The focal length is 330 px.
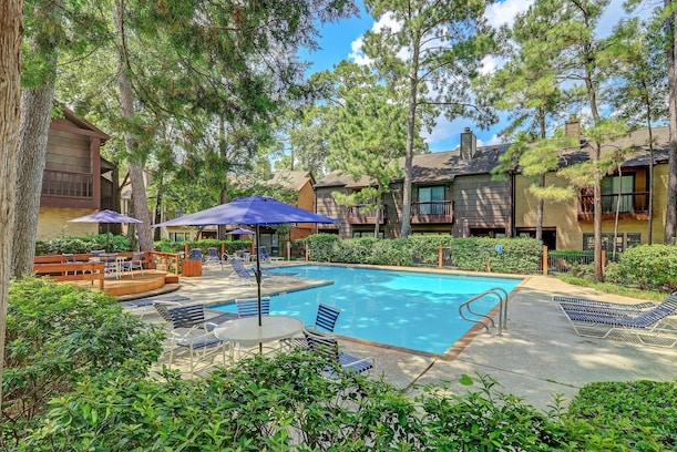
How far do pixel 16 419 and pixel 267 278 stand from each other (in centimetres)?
1131

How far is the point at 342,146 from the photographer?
19.7m

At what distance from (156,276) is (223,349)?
8.08 m

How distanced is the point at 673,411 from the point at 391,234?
21907 millimetres

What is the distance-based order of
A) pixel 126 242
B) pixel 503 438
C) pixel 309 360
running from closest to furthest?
1. pixel 503 438
2. pixel 309 360
3. pixel 126 242

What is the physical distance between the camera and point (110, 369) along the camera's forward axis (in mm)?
2413

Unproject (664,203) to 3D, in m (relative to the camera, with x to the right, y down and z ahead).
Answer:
(16.03, -1.12, 16.35)

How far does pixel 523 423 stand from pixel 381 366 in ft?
10.9

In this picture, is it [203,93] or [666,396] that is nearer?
[666,396]

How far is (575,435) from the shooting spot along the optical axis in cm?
157

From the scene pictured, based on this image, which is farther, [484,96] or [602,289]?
[484,96]

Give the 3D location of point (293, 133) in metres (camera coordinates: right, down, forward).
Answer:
(-4.32, -8.75, 31.02)

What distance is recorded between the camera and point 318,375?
2271 millimetres

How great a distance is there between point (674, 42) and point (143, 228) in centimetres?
2059

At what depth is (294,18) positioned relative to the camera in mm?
5364

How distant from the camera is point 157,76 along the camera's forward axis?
623 centimetres

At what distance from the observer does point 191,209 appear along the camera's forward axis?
2377 centimetres

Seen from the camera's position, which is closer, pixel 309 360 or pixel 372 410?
pixel 372 410

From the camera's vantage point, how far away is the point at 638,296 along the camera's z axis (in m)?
9.70

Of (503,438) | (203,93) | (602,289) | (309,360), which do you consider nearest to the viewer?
(503,438)

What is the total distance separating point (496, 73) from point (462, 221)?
9.18m

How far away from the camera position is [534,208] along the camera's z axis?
1942cm

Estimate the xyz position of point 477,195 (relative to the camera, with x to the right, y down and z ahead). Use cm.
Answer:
(892, -196, 2127)
